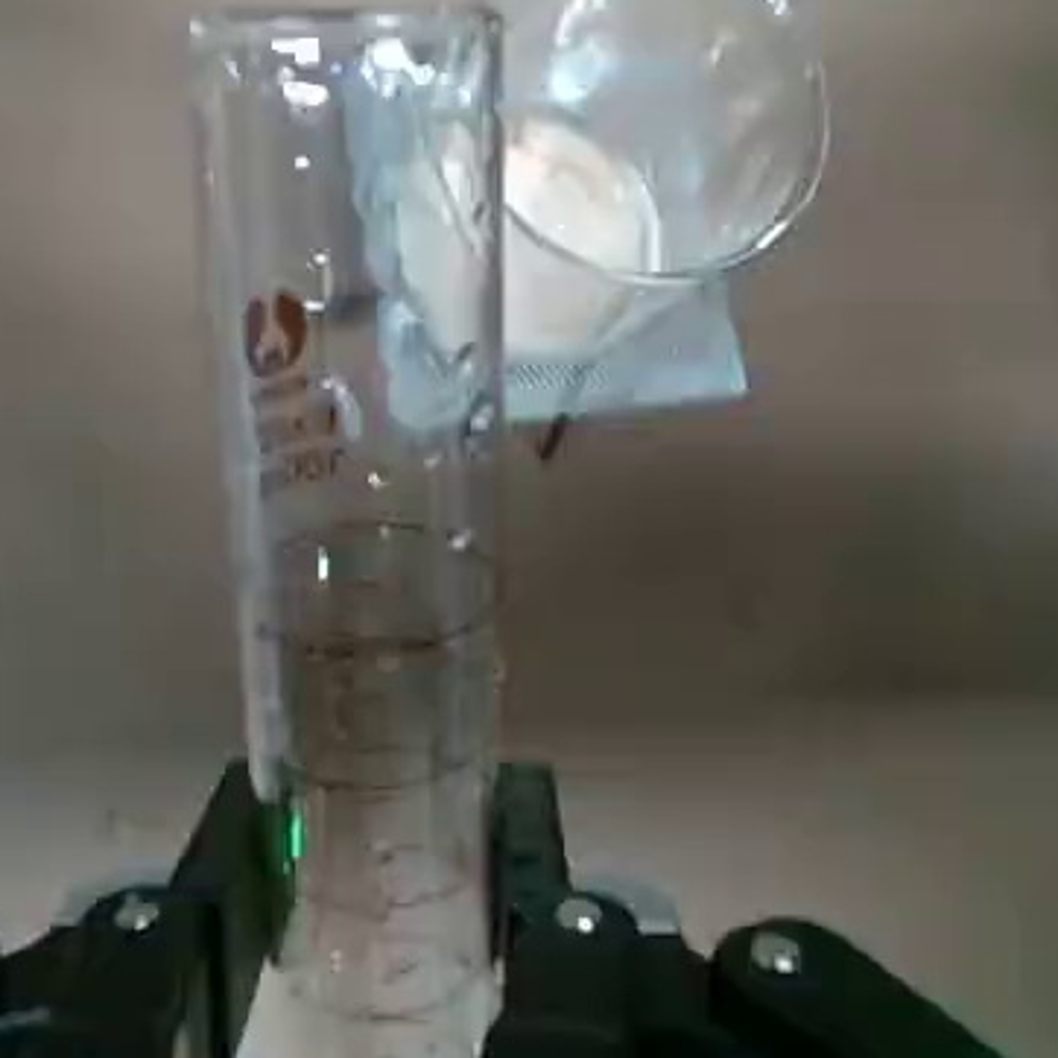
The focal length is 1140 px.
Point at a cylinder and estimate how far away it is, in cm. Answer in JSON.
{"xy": [346, 127], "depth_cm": 11.0}
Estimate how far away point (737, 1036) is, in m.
0.098
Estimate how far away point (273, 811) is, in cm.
13.5
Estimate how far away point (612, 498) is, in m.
0.514
